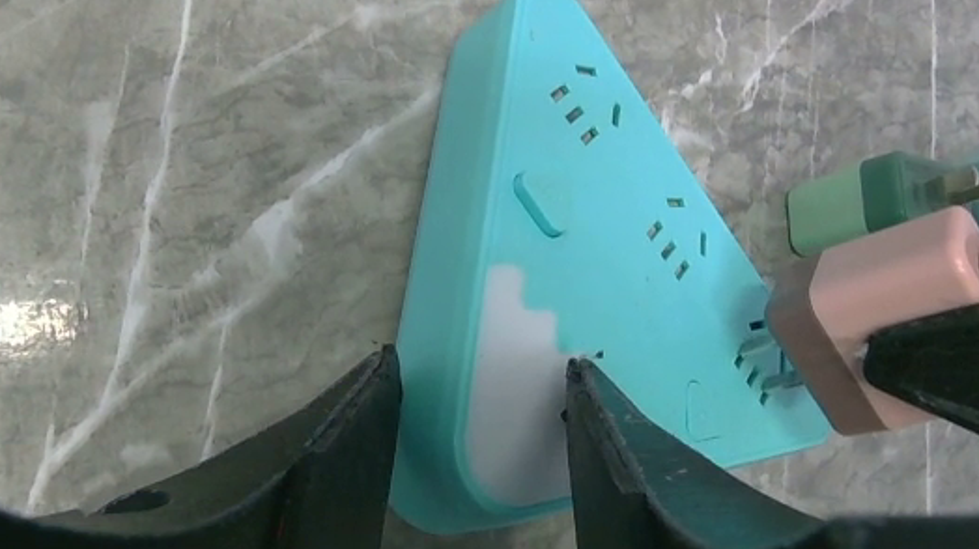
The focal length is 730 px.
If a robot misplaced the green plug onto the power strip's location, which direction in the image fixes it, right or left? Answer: Right
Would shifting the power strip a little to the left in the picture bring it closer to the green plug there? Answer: No
